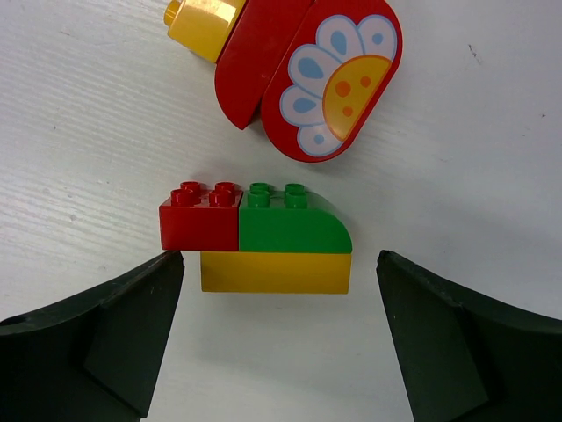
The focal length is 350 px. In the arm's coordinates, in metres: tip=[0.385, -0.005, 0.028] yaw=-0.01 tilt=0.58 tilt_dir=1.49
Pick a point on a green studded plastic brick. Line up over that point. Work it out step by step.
Green studded plastic brick: at (293, 220)
Going straight down, the gripper lands at: (278, 258)
Offset right in the picture ~ 0.007 m
Offset up in the picture ~ 0.018 m
Picture right, in the arm's axes = (cos(yaw), sin(yaw)) = (cos(-0.01), sin(-0.01)) = (1.000, -0.010)
Picture up, in the arm's axes = (-sin(yaw), cos(yaw)) = (0.010, 1.000)
Move = offset right * picture right + offset up * picture up = 0.007 * (1.000, -0.010) + 0.018 * (0.010, 1.000) = (0.007, 0.018) m
New position = tip + move = (0.385, -0.005) + (0.007, 0.018) = (0.392, 0.013) m
Length of the move = sqrt(0.007**2 + 0.018**2) = 0.019 m
Lined up before the move (within 0.02 m)? 0.019 < 0.02, so yes
